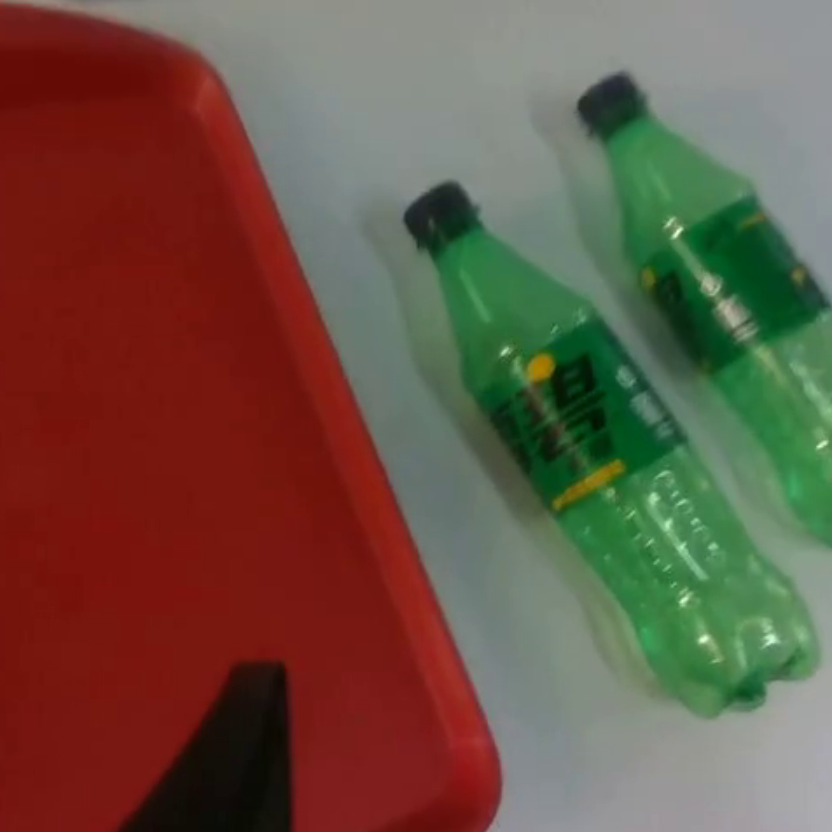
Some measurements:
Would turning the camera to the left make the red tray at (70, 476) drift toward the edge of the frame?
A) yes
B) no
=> B
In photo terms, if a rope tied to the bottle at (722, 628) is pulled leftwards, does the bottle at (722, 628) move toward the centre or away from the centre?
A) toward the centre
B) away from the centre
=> A
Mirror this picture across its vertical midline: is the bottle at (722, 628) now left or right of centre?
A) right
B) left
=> B
